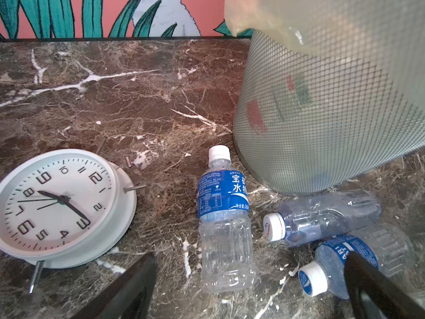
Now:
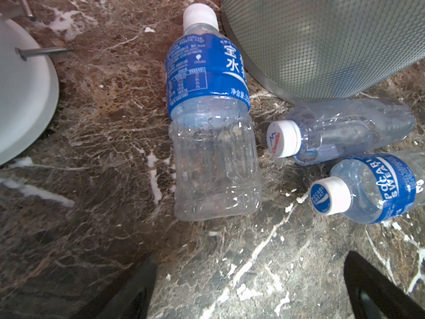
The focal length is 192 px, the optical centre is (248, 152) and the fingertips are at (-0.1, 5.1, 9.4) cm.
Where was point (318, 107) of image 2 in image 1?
[297, 205]
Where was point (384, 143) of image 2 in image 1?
[356, 226]
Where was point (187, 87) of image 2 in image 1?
[210, 205]
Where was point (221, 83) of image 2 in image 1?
[230, 201]
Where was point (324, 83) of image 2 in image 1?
[304, 183]
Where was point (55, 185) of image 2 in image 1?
[129, 265]
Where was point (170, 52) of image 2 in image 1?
[201, 181]
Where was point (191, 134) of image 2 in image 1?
[211, 225]
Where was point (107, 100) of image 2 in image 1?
[161, 205]
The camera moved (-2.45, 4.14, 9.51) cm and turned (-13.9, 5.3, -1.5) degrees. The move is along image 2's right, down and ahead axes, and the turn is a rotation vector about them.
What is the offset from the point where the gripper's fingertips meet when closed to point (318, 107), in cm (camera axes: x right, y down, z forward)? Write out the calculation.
Match in image 1: (297, 205)
Lens distortion: small, but non-square pixels can throw off triangulation
Depth ≈ 17.8 cm
Right of the camera ≈ 6.5 cm
Down from the camera ≈ -3.8 cm
Offset = (right, down, depth) − fingertips = (6.5, -3.8, 17.8) − (-0.1, 5.1, 9.4) = (6.6, -8.9, 8.4) cm
Would the fingertips close on that exact spot? no
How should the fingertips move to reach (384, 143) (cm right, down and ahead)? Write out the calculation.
Match in image 1: (356, 226)
Lens distortion: small
Corrected for the turn = (356, 226) rotated by (13.9, -5.3, 1.5) degrees = (327, 176)
Parallax in x = 327 − 384 = -57 px
Pixels from centre = 327 − 248 = 79 px
Depth = (focal length × move right − pixels from centre × move ahead) / parallax = (192 × (-2.45) − 79 × 9.51) / (-57) = (-470.4 − 751.29) / (-57) = -1221.69 / (-57) = 21.4 cm
Right of the camera = (x − centre x) × depth / focal length = (384 − 248) × 21.4 / 192 = 15.2 cm
Down from the camera = (y − centre y) × depth / focal length = (143 − 152) × 21.4 / 192 = -1.0 cm
Offset = (right, down, depth) − fingertips = (15.2, -1.0, 21.4) − (-0.1, 5.1, 9.4) = (15.3, -6.1, 12.0) cm
Would the fingertips close on that exact spot? no
